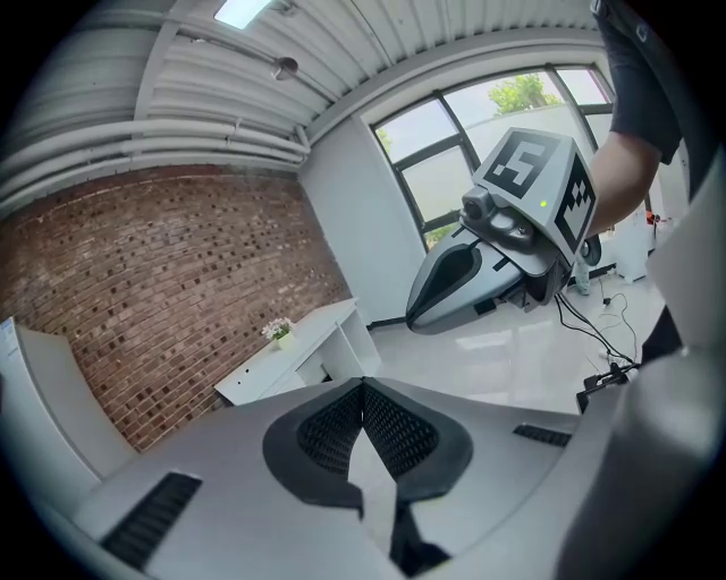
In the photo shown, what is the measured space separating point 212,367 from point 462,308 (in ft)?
3.61

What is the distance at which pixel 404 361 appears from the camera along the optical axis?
1.45 metres

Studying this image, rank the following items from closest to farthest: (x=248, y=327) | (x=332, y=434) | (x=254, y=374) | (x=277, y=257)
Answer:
1. (x=332, y=434)
2. (x=254, y=374)
3. (x=248, y=327)
4. (x=277, y=257)

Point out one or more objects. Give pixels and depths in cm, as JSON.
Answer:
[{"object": "desk", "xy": [297, 355], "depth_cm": 72.6}, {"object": "small potted plant", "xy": [278, 330], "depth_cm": 86.4}]

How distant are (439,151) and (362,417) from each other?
216.2 cm

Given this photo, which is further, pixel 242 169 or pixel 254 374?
pixel 242 169

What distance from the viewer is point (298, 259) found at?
1.48 metres

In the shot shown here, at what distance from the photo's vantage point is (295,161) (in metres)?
1.60

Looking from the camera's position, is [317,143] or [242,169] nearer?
[242,169]

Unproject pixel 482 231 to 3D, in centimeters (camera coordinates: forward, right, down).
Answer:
(13.6, 11.1, -5.4)

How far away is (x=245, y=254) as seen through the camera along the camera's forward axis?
1.01 m

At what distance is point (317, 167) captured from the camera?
181.8cm

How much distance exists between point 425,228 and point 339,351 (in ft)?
5.01

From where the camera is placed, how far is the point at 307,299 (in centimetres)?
147.4

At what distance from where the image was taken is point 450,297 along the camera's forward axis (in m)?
0.14

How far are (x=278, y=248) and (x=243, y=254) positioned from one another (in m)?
0.33

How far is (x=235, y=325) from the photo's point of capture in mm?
856

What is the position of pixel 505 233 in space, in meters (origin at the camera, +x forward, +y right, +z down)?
(0.114, 0.117, -0.046)
